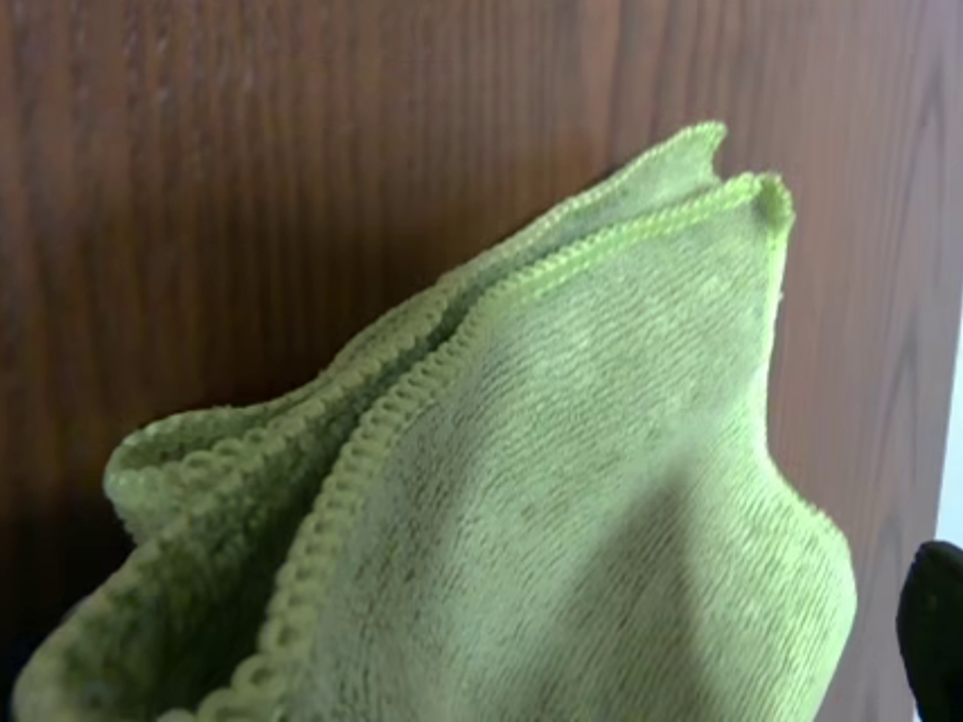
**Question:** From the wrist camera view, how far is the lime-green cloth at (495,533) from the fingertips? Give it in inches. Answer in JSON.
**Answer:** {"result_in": 1.1}

